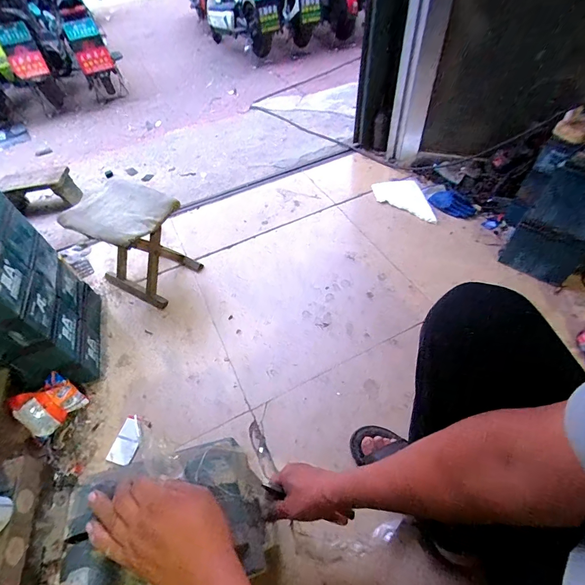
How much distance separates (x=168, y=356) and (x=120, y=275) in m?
0.37

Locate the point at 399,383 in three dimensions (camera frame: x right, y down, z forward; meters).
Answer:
(0.274, 0.235, 0.853)

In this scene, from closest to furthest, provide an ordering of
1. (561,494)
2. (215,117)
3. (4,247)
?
(561,494), (4,247), (215,117)

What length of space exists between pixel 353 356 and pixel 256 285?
385mm

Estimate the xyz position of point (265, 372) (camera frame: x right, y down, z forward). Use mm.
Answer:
(-71, 213, 884)

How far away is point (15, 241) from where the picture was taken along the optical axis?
784 mm

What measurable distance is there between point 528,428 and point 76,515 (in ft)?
1.64

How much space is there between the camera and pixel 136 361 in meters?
0.94

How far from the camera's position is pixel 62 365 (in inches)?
32.74

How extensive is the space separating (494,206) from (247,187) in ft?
3.23

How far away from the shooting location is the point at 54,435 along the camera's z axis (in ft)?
2.67

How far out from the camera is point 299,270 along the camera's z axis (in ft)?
3.62

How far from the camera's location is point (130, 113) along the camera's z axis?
2.38m

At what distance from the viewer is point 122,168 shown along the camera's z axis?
176.2 cm

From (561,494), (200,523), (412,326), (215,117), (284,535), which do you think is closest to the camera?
(561,494)

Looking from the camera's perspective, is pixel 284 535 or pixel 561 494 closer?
pixel 561 494

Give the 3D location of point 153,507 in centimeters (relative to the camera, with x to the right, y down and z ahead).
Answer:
(-15.2, 23.5, 36.3)

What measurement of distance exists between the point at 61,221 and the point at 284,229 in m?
0.69

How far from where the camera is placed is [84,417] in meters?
0.85

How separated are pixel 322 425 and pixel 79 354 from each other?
649 millimetres

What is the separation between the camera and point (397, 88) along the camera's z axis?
4.085 ft

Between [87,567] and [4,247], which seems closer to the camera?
[87,567]

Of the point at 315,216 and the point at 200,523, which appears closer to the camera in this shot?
the point at 200,523
